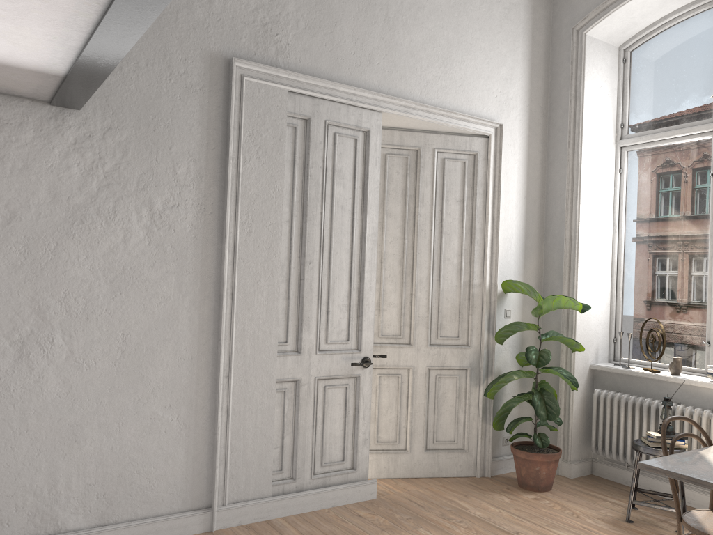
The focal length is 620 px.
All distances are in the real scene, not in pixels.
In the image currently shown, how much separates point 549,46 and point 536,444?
3.43 metres

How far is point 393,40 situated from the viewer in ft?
15.0

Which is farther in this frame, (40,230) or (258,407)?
(258,407)

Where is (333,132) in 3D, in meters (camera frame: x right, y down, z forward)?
(-0.16, -0.99, 4.33)

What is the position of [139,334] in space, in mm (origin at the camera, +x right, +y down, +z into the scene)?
(-1257, 358, 3578)

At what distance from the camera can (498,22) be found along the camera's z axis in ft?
16.9

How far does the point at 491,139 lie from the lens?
510 cm

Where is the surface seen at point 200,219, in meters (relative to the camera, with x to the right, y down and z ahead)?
(-0.95, -0.32, 3.77)

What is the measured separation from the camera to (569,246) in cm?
525

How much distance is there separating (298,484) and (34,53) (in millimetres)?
2998

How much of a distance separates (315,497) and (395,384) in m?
1.17

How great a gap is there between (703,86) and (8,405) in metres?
5.31

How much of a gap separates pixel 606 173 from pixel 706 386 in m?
1.96

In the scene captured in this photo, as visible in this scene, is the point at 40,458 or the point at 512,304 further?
the point at 512,304

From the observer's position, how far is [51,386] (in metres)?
3.33

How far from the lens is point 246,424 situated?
3951 millimetres

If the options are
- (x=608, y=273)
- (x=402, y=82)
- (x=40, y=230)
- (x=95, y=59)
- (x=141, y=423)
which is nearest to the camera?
(x=95, y=59)

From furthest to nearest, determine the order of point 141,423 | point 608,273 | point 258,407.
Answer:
point 608,273 > point 258,407 > point 141,423

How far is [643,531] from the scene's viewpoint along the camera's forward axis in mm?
4068

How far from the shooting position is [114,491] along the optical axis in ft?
11.5

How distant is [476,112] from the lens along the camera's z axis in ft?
16.5

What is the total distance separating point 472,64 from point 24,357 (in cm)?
385

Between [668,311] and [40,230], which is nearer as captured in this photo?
[40,230]
